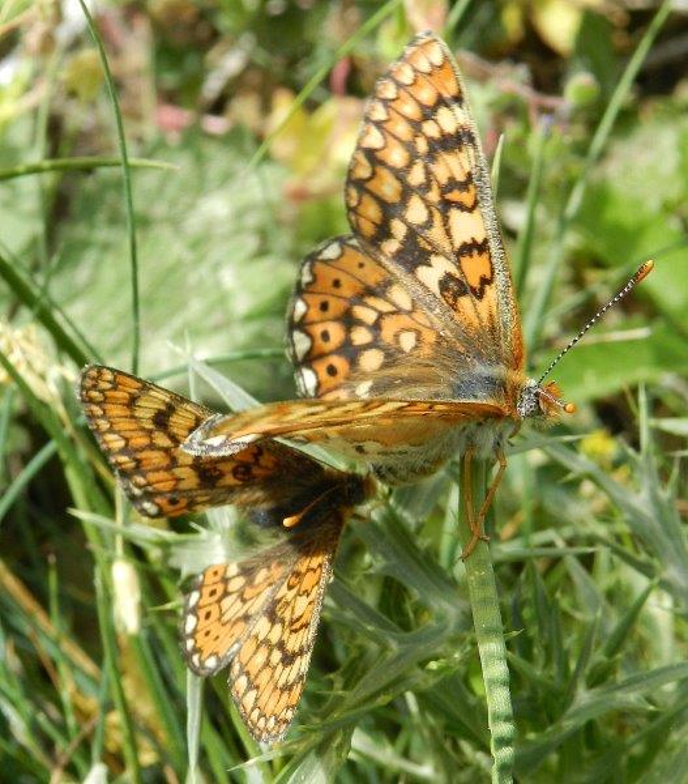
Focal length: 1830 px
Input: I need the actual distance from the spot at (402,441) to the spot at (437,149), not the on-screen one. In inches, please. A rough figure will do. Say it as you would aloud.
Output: One inch
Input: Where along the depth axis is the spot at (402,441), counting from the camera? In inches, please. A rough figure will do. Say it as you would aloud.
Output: Four inches
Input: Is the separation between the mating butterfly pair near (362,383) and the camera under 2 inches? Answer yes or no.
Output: No
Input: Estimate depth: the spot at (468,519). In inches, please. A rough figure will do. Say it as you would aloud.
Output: Four inches
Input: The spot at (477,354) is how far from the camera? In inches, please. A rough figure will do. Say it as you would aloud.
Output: Five inches
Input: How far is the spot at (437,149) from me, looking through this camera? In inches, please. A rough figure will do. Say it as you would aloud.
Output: Five inches
